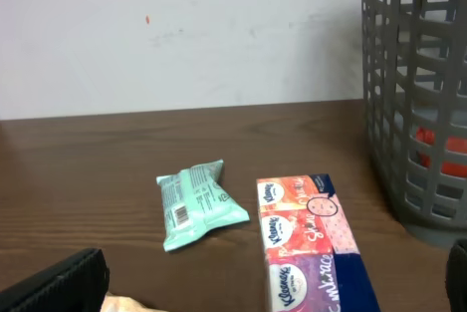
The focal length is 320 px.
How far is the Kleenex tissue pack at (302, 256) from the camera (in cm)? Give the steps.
Actual size ≈ 7.0 cm
Opposite edges: (265, 261), (358, 251)
Apparent size = √((358 − 265)² + (261 − 251)²) = 94 px
Depth = focal length × actual size / apparent size = 320 × 7.0 / 94 = 23.8 cm
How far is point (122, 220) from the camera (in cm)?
36.8
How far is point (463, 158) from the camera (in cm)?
23.3
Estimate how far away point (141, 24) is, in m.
0.549
